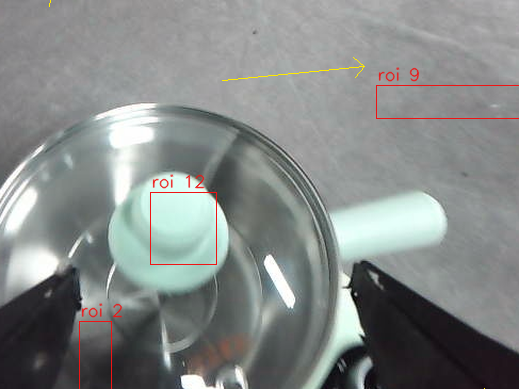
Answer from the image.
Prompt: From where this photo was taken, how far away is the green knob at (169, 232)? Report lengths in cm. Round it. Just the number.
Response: 18

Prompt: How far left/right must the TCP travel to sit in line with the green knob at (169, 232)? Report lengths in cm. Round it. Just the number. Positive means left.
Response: 2

